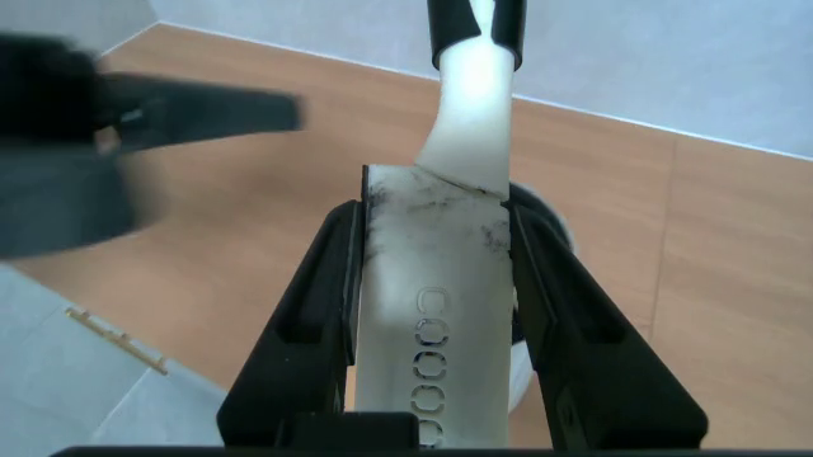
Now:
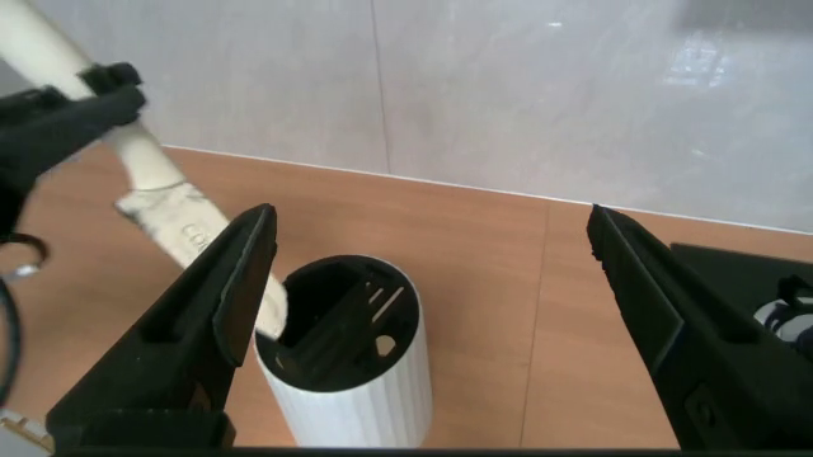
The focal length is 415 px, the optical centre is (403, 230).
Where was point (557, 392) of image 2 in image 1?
[685, 364]
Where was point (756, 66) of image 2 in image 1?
out of view
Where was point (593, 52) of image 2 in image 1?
out of view
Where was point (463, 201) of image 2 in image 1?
[568, 125]
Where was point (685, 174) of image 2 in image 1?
out of view
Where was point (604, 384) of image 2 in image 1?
[746, 362]
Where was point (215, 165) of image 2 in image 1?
[277, 63]
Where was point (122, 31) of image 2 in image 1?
out of view
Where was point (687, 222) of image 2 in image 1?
out of view
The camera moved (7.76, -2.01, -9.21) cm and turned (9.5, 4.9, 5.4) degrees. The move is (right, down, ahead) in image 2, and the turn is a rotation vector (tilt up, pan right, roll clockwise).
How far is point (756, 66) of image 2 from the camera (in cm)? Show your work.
Same point in image 1: out of view, so can't triangulate
Depth by eye ≈ 50.9 cm
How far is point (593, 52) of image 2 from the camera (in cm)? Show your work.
Same point in image 1: out of view, so can't triangulate
Depth by eye ≈ 55.8 cm
